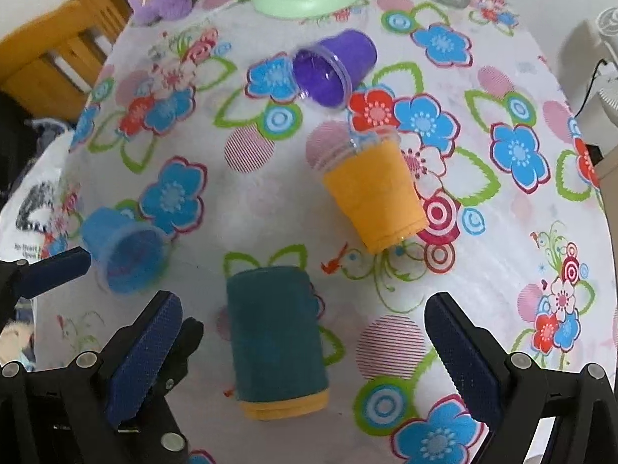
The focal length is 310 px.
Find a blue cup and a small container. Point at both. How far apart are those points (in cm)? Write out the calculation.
Blue cup: at (119, 255), depth ≈ 23.8 cm
Small container: at (366, 175), depth ≈ 21.7 cm
Offset across the image ≈ 21.9 cm
Depth offset = 23.8 − 21.7 = 2.1 cm
Distance = √(offset across the image² + depth offset²) = √(21.9² + 2.1²) = 22.0 cm
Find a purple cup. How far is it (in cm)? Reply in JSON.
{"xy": [316, 64], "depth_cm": 30.5}
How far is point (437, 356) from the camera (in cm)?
21.9
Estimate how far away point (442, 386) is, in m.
0.209
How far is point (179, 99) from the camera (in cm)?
34.9
